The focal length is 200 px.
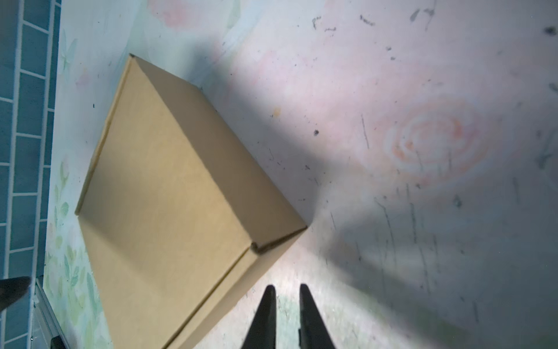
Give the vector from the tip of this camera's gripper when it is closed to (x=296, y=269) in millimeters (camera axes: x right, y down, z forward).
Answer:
(9, 1, 31)

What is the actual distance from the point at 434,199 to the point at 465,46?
0.210 feet

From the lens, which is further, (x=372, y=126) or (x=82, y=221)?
(x=82, y=221)

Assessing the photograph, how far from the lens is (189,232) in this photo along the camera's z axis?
9.7 centimetres

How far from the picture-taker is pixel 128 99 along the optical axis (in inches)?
4.86

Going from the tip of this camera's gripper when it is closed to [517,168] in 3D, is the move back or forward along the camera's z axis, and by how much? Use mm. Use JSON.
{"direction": "back", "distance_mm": 17}

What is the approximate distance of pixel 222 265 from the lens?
85 millimetres

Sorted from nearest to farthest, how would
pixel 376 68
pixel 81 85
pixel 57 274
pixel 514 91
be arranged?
pixel 514 91 < pixel 376 68 < pixel 81 85 < pixel 57 274

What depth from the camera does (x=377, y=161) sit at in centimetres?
10.3

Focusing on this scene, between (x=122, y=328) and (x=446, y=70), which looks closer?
(x=446, y=70)

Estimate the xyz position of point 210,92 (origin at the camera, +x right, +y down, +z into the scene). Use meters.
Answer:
(-0.063, -0.072, 0.169)

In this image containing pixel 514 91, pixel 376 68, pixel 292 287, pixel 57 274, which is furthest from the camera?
pixel 57 274

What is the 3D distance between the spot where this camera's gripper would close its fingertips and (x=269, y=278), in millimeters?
44

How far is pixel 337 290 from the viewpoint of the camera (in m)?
0.112

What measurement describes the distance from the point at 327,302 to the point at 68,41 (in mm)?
598

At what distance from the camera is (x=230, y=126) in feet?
0.514

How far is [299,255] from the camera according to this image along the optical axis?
0.124 m

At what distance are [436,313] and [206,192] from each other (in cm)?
11.7

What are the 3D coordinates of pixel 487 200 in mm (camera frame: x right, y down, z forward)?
(85, 7, 82)

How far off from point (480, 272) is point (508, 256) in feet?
0.037

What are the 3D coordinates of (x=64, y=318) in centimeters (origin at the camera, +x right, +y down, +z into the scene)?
(-42.7, 24.5, 37.9)

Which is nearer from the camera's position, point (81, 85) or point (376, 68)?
point (376, 68)

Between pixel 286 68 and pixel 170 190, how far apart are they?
10.1 cm

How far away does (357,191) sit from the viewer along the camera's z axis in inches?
4.23

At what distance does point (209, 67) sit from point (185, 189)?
0.398 ft

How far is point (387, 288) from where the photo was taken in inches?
3.92

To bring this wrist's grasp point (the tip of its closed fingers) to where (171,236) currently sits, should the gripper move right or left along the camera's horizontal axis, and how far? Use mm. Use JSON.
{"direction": "left", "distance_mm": 58}
